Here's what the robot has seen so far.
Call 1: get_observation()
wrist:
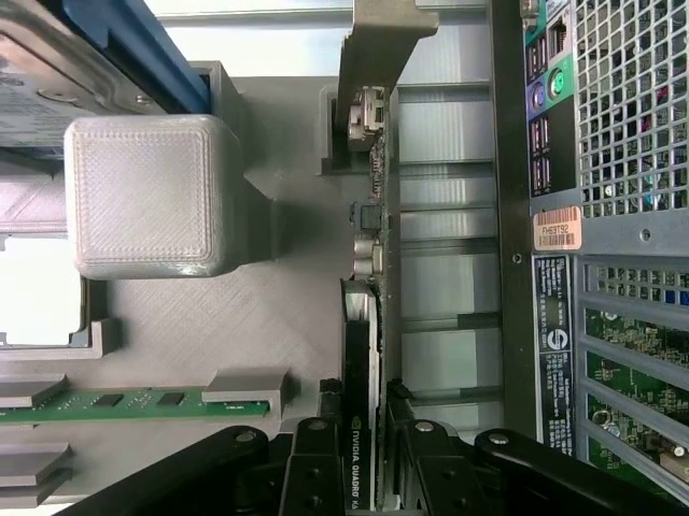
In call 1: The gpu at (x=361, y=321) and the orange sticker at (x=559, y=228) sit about 10 cm from each other.
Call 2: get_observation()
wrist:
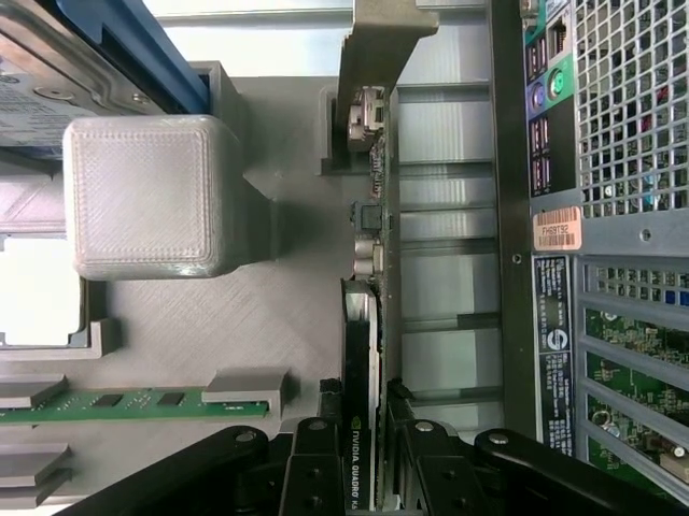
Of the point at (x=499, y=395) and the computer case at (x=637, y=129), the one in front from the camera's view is the computer case at (x=637, y=129).
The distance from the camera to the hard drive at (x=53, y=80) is 11 cm.
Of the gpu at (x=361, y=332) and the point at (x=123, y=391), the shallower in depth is the gpu at (x=361, y=332).
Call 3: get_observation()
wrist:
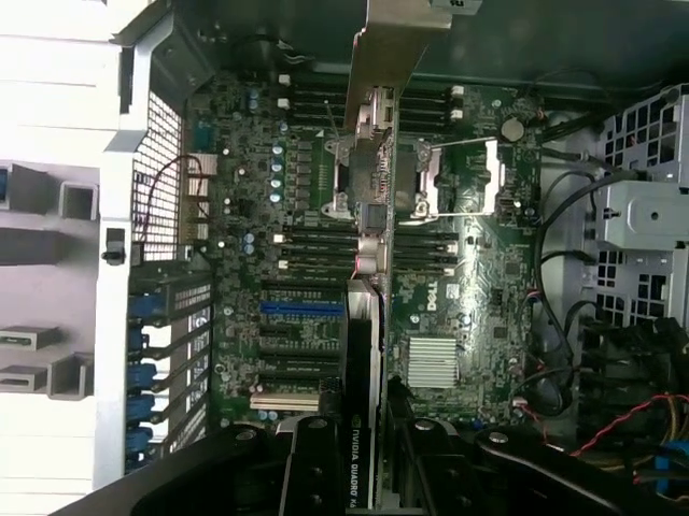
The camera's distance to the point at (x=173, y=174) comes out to 32 cm.
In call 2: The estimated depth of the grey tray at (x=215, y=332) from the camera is 22 cm.
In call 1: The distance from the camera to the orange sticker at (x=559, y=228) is 18 cm.
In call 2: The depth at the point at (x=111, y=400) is 20 cm.
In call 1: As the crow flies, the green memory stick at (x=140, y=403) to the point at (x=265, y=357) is 6 cm.
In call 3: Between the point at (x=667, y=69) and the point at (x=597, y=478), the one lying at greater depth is the point at (x=667, y=69).
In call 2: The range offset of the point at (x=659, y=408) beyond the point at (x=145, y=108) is 7 cm.
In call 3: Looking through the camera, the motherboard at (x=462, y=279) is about 38 cm away.
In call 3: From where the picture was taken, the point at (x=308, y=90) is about 36 cm away.
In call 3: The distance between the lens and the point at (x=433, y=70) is 36 cm.
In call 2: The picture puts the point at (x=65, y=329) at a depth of 20 cm.
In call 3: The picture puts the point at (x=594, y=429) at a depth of 32 cm.
